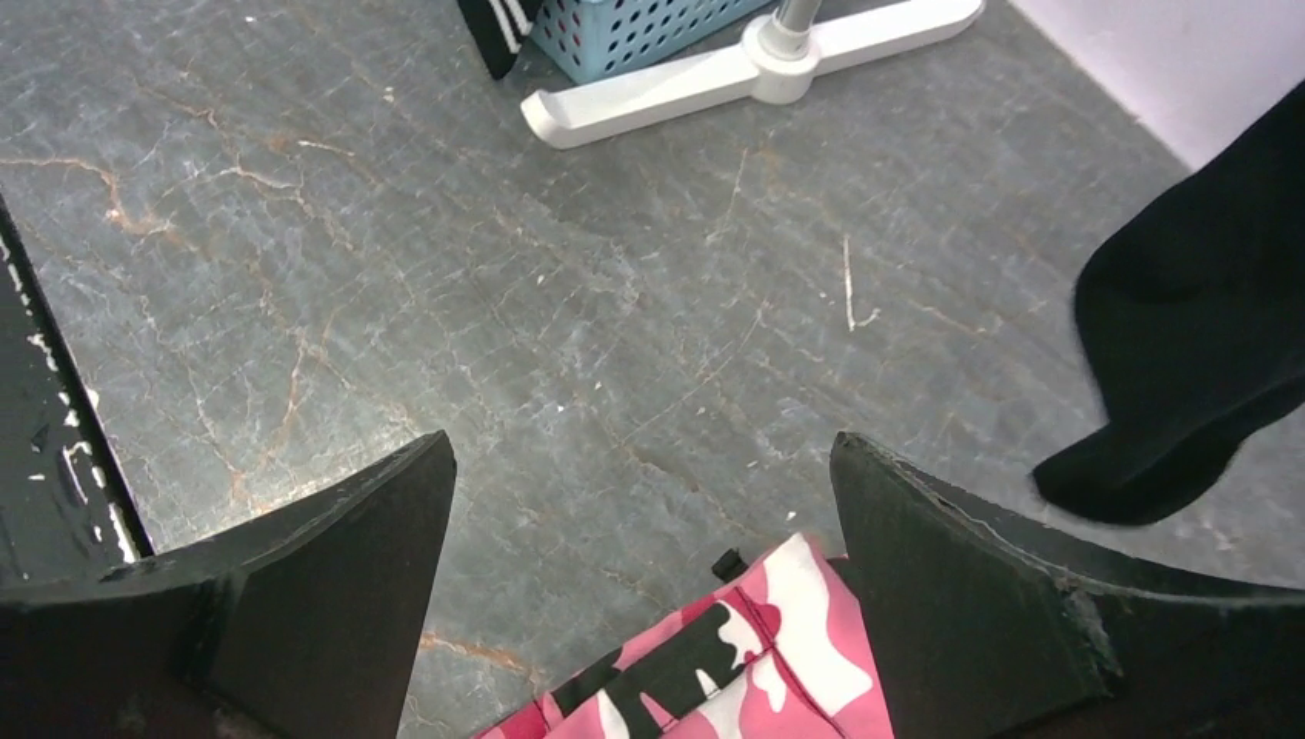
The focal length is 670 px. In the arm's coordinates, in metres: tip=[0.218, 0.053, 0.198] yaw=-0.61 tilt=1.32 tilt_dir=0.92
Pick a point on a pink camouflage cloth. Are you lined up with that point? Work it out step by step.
Pink camouflage cloth: pixel (750, 668)
Spot straight below the gripper: (581, 570)
Error right in the image ≈ 0.072 m
Error up in the image ≈ -0.045 m
Image right, in the arm's axes = (cos(yaw), sin(yaw)) = (cos(-0.61), sin(-0.61)) = (0.820, -0.573)
Image up, in the arm's axes = (-sin(yaw), cos(yaw)) = (0.573, 0.820)
Move = error right × image right + error up × image up = 0.072 × (0.820, -0.573) + (-0.045) × (0.573, 0.820) = (0.033, -0.078) m
New position = tip + move = (0.218, 0.053) + (0.033, -0.078) = (0.251, -0.025) m
Length of the move = √(0.033² + (-0.078)²) = 0.085 m
Lined up (within 0.02 m)? 0.085 ≥ 0.02, so no
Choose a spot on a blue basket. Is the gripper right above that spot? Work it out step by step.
Blue basket: pixel (605, 37)
Spot straight below the gripper: (581, 570)
Error right in the image ≈ -0.002 m
Error up in the image ≈ 0.301 m
Image right, in the arm's axes = (cos(yaw), sin(yaw)) = (cos(-0.61), sin(-0.61)) = (0.820, -0.573)
Image up, in the arm's axes = (-sin(yaw), cos(yaw)) = (0.573, 0.820)
Move = error right × image right + error up × image up = -0.002 × (0.820, -0.573) + 0.301 × (0.573, 0.820) = (0.171, 0.248) m
New position = tip + move = (0.218, 0.053) + (0.171, 0.248) = (0.389, 0.301) m
Length of the move = √(0.171² + 0.248²) = 0.301 m
Lined up (within 0.02 m)? 0.301 ≥ 0.02, so no
